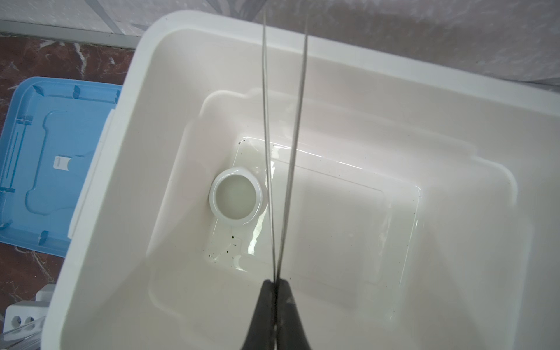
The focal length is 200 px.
Is the point at (233, 243) farther from the camera than the point at (346, 116), or is it the other way around?

The point at (233, 243), I'd say.

I want to know how far the point at (384, 264) is from the camera.

0.264 m.

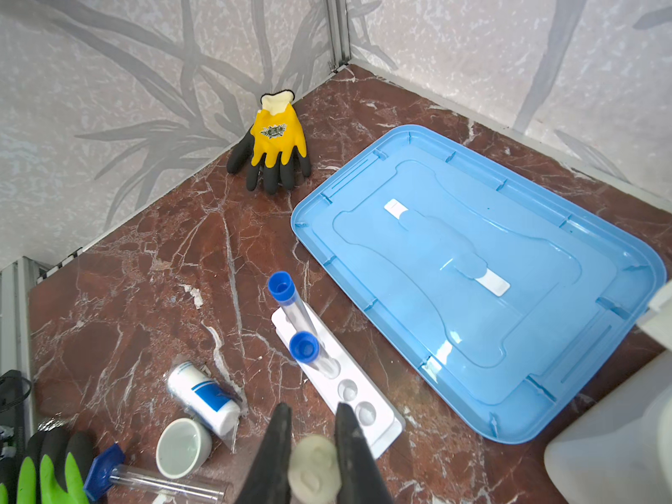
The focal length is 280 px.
Is the point at (175, 174) farther from the camera than the point at (385, 171), or is it the other way around?

The point at (175, 174), I'd say.

I want to know how far the point at (61, 107) is from the camera.

0.393 m.

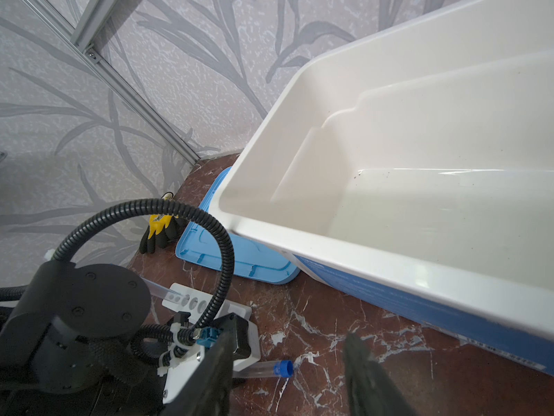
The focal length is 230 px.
Is the point at (82, 274) farther from the camera than the point at (385, 268), or is it the other way around?

The point at (82, 274), I'd say.

I want to know how far the point at (300, 83) is from the camera.

0.291 m.

